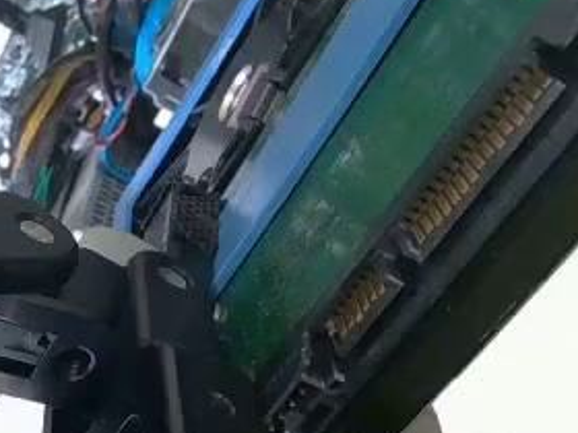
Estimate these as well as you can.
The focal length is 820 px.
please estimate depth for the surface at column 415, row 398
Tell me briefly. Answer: Estimated at 105 millimetres.
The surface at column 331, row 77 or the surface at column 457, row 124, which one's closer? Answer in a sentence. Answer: I'd say the surface at column 457, row 124.
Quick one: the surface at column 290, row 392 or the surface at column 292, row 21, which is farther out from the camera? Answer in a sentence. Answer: The surface at column 292, row 21, it's more distant.
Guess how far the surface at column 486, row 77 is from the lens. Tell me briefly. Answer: 101 millimetres, roughly.
